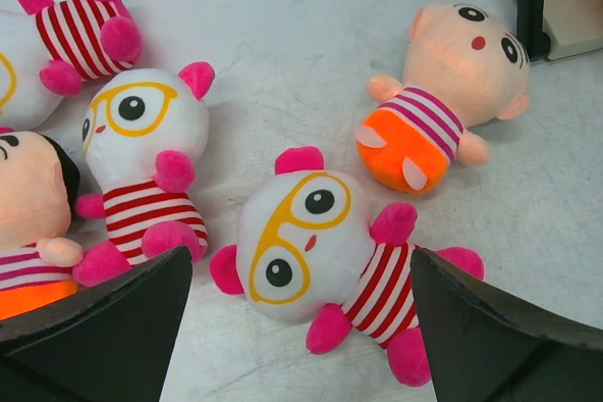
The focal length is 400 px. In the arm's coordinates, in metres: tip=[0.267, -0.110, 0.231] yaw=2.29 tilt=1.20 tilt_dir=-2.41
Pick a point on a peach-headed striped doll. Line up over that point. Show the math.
Peach-headed striped doll: pixel (466, 67)
Going straight down, the gripper lands at: (316, 295)
Error right in the picture ≈ 0.117 m
Error up in the picture ≈ 0.173 m
Picture right, in the arm's axes = (cos(yaw), sin(yaw)) = (cos(2.29), sin(2.29)) = (-0.659, 0.752)
Picture up, in the arm's axes = (-sin(yaw), cos(yaw)) = (-0.752, -0.659)
Move = error right × picture right + error up × picture up = 0.117 × (-0.659, 0.752) + 0.173 × (-0.752, -0.659) = (-0.207, -0.026) m
Target = tip + move = (0.267, -0.110) + (-0.207, -0.026) = (0.060, -0.136) m
Distance to move = √((-0.207)² + (-0.026)²) = 0.209 m
Lined up to begin with (within 0.02 m)? 0.209 ≥ 0.02, so no
